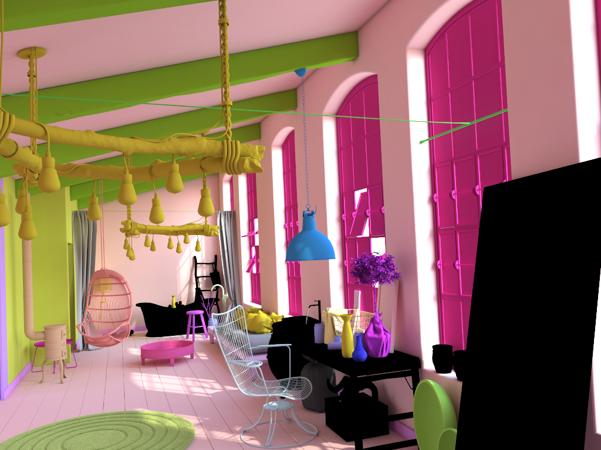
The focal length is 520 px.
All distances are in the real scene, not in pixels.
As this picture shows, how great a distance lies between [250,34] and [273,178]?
13.6 feet

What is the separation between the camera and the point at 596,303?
2.57m

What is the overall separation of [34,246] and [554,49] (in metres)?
8.57

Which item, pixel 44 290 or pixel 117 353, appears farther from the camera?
pixel 117 353

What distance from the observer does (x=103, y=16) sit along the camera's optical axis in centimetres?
293

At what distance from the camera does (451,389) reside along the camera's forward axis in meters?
4.19

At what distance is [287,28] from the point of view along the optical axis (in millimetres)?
4861

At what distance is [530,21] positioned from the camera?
10.8ft

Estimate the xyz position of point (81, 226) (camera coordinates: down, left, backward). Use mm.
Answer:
(-92, 4414, -10508)

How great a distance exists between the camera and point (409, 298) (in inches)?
187

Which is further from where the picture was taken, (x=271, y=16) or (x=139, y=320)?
(x=139, y=320)

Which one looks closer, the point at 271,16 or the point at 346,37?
the point at 271,16

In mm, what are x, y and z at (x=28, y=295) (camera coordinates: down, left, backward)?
(939, 3982, -7619)

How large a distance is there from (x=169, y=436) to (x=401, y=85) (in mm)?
3990

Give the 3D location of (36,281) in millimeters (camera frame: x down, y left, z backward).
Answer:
(871, 4539, -8956)

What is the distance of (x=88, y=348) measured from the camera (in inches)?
405

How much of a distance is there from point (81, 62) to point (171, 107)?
7.48ft

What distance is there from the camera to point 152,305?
478 inches

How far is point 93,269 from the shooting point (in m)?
10.6

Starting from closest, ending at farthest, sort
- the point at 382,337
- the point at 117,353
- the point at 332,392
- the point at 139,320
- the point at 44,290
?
1. the point at 382,337
2. the point at 332,392
3. the point at 44,290
4. the point at 117,353
5. the point at 139,320

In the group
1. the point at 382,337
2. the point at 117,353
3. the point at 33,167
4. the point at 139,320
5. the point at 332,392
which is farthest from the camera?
the point at 139,320

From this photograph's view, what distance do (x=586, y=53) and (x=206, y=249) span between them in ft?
36.2

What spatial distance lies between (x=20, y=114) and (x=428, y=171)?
3.61 meters
